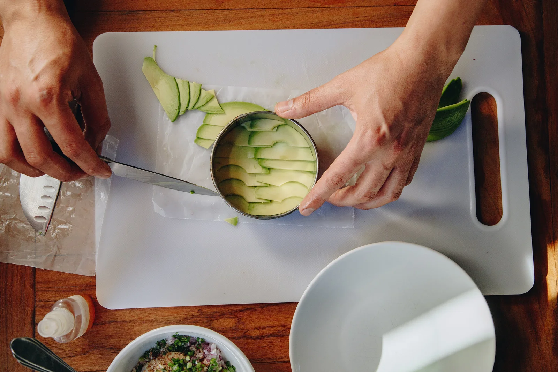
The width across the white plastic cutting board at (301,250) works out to 248 mm.
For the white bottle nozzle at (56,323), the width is 22 mm.
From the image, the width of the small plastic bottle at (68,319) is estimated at 37 mm.
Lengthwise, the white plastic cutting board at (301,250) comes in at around 391 mm.
